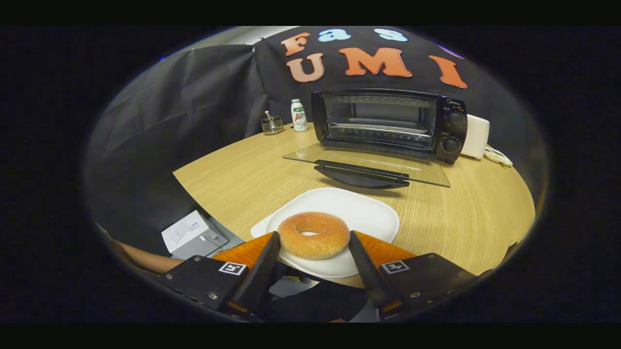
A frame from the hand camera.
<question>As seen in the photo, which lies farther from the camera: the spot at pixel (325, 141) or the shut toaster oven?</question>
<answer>Can't see any shut toaster oven.</answer>
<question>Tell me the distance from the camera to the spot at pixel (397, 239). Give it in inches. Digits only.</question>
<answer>5.7</answer>
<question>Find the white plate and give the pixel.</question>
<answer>(362, 213)</answer>
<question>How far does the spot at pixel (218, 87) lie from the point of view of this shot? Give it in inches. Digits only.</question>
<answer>33.0</answer>
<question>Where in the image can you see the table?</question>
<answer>(233, 179)</answer>
